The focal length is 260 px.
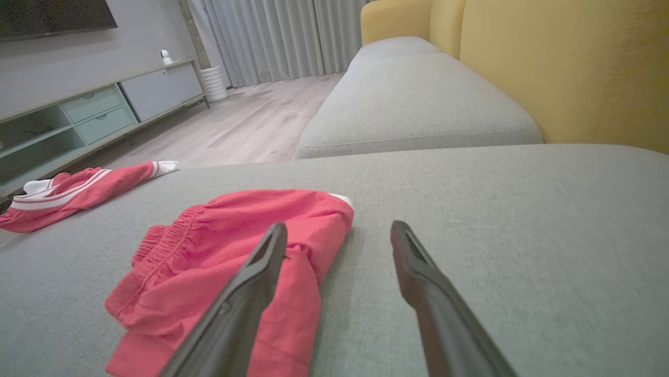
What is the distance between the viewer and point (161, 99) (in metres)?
2.229

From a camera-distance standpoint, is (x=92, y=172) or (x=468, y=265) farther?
(x=92, y=172)

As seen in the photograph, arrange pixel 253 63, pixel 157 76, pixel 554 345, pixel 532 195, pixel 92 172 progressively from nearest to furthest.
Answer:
pixel 554 345
pixel 532 195
pixel 92 172
pixel 157 76
pixel 253 63

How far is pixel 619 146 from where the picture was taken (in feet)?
1.185

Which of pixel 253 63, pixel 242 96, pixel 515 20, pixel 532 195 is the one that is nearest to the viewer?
pixel 532 195

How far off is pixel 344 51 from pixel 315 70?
0.445 m

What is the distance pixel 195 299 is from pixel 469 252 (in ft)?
0.707

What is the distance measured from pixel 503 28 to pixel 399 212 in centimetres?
85.2

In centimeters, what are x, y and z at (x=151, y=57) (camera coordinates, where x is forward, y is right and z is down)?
(247.9, -182.1, -150.9)

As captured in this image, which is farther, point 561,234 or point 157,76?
point 157,76

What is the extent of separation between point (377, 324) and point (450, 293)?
12.5 cm

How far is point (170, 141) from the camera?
2.026 metres

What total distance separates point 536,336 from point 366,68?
120.8cm

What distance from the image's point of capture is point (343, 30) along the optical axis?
10.323 feet

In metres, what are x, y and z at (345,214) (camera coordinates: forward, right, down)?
(0.232, 0.010, 0.004)

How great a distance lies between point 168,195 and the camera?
40.4cm

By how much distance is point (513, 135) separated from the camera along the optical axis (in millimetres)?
512

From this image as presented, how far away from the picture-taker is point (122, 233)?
331 mm

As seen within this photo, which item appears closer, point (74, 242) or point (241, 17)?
point (74, 242)

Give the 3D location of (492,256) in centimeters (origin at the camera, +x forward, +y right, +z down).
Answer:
(21.2, 13.1, 3.9)

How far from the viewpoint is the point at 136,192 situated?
17.41 inches

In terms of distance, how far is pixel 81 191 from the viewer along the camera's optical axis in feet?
1.379

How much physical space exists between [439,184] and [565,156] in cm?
18.7
